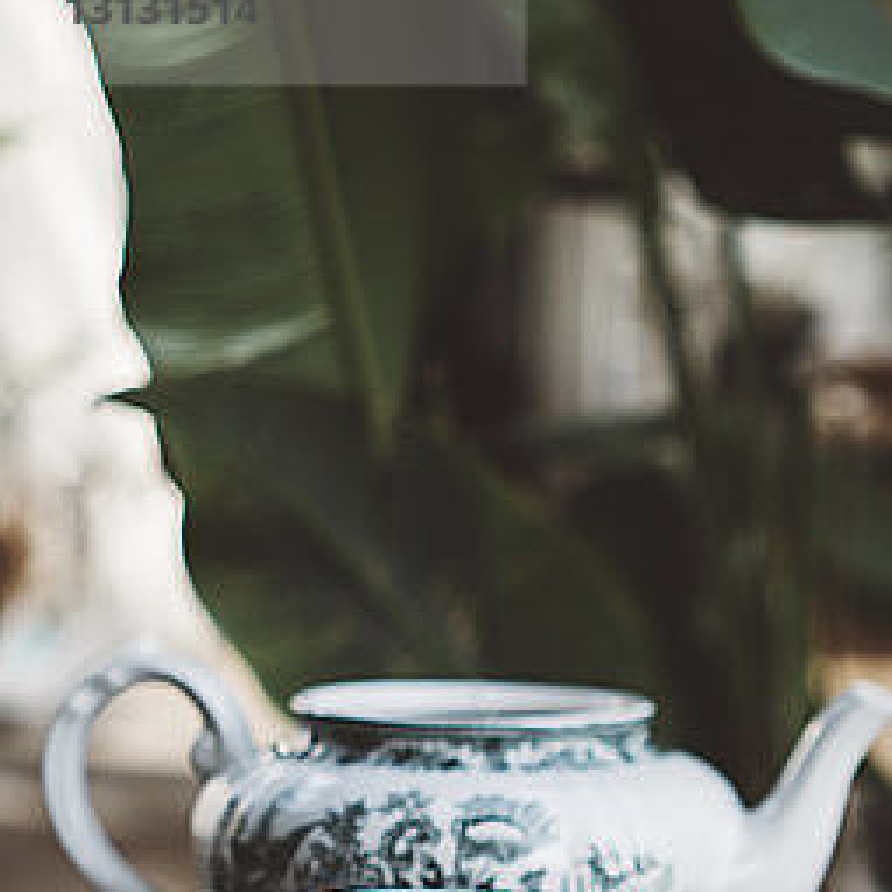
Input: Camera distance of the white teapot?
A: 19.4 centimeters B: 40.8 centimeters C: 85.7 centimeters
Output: C
